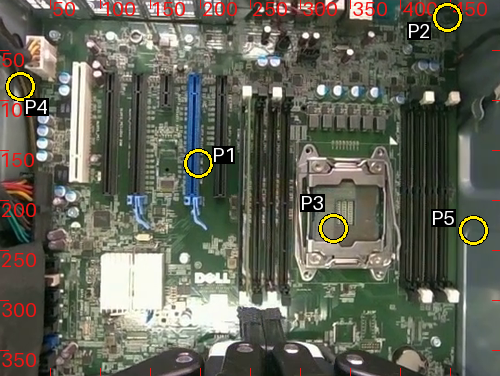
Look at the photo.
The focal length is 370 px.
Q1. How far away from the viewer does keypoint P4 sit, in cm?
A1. ~25.3 cm

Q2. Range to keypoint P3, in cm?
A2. ~27.9 cm

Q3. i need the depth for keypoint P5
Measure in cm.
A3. ~27.4 cm

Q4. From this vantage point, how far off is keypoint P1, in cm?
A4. ~27.0 cm

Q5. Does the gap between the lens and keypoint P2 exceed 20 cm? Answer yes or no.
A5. Yes

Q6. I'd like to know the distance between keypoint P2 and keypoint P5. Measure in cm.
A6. ~16.9 cm

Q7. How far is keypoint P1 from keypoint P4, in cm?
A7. ~13.6 cm

